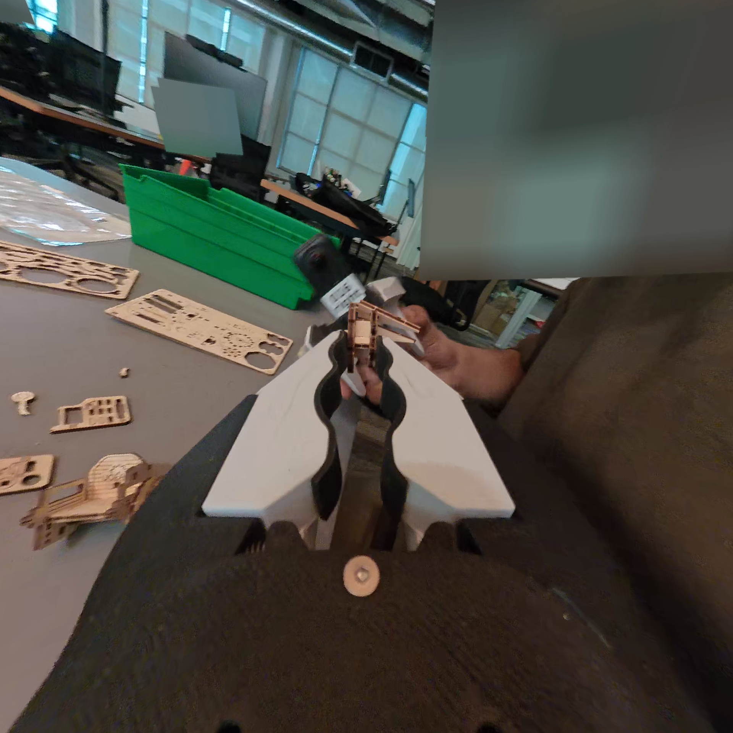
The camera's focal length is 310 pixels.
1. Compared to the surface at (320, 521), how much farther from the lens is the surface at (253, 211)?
41 cm
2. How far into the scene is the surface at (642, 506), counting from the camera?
14 cm
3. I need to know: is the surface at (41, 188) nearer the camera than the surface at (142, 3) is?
Yes
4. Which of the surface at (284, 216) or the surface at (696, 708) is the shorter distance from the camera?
The surface at (696, 708)
